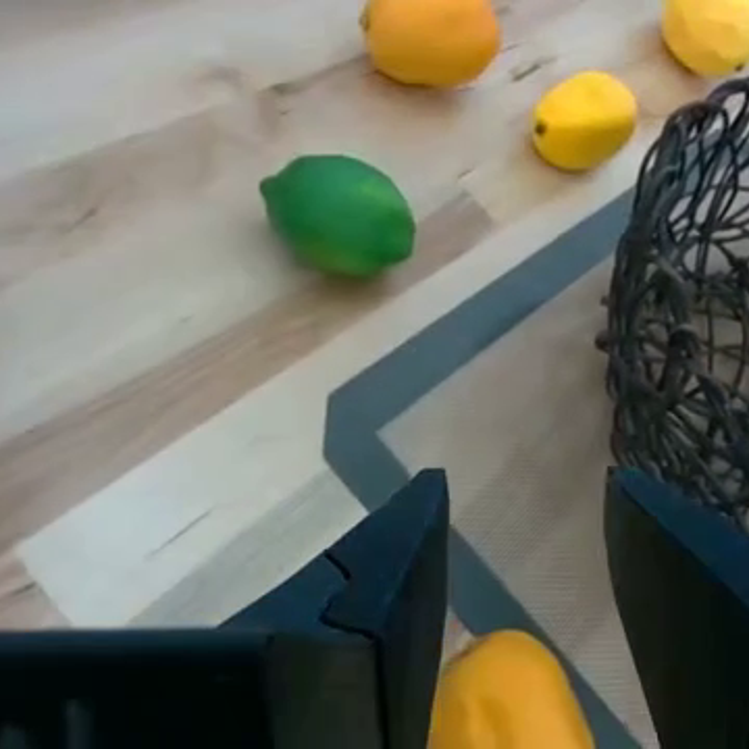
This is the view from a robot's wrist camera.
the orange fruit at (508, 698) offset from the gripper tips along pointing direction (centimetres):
8.0
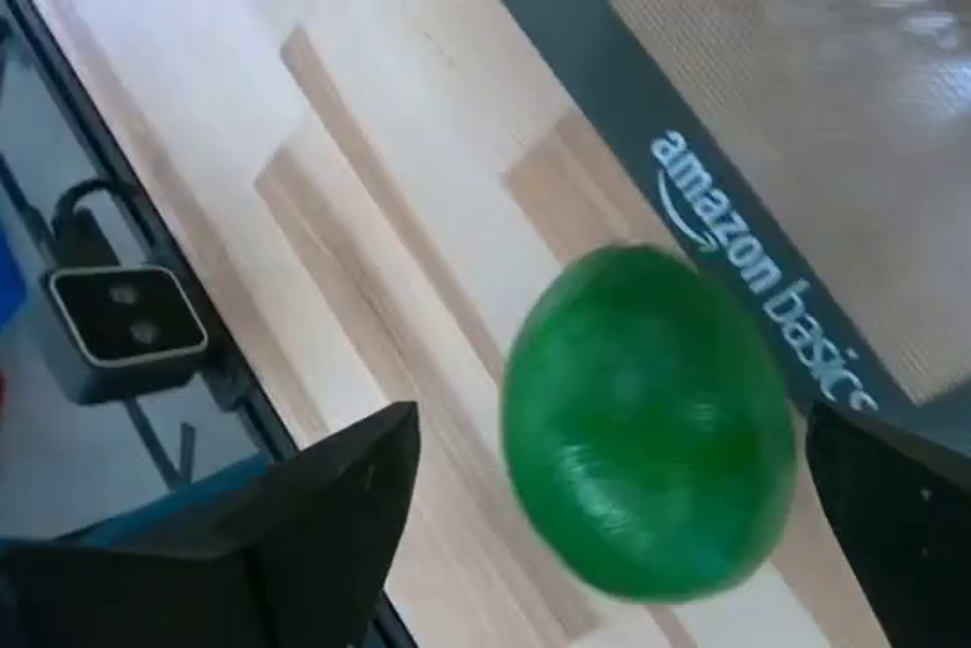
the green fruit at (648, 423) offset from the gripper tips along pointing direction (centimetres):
1.0
